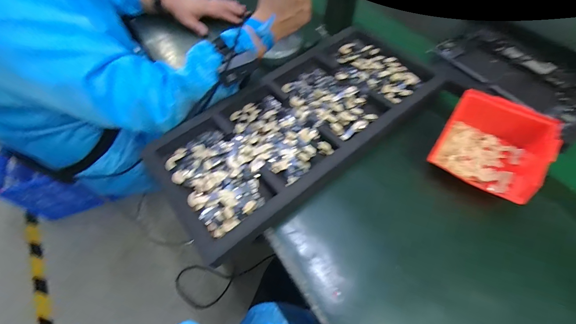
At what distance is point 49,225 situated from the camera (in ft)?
3.898

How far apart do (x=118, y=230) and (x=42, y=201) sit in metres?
0.303

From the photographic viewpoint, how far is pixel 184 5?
0.609m

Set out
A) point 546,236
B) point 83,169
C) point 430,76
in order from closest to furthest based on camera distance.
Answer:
point 546,236
point 430,76
point 83,169

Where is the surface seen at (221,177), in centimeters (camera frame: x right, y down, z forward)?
(-9.9, 2.2, 40.2)

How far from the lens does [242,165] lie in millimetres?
408

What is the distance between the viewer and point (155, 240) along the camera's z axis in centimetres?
114.9

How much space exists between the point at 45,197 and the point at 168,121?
105.6 centimetres

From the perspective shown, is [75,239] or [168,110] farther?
[75,239]

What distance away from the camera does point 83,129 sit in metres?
0.524

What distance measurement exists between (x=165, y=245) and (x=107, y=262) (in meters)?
0.240

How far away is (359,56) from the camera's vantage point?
0.521 meters

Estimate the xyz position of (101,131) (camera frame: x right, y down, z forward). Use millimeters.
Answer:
(-381, -63, 550)

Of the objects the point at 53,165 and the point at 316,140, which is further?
the point at 53,165

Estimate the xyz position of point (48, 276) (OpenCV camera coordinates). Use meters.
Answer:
(-0.945, 0.455, 1.067)

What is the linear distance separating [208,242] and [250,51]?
30.7 cm

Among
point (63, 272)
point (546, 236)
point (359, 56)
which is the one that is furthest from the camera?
point (63, 272)

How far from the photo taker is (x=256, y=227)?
34.5 cm

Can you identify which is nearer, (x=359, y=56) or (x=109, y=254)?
(x=359, y=56)

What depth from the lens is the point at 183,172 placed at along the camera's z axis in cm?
41.2

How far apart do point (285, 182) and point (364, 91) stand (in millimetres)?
217

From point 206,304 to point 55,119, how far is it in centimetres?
80.1

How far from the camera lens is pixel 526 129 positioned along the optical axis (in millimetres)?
398
